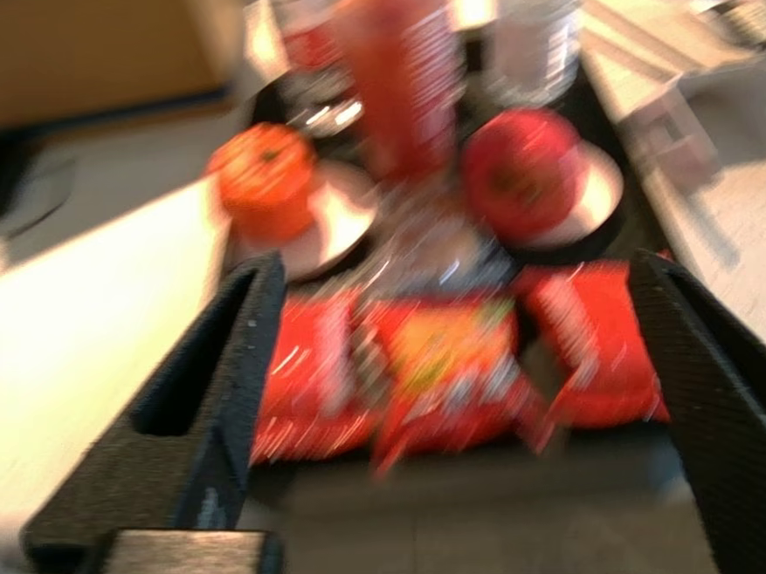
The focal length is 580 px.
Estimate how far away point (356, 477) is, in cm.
30.0
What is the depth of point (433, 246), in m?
0.363
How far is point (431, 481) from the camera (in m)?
0.296
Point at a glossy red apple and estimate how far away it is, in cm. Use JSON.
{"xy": [521, 158], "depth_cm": 33.6}
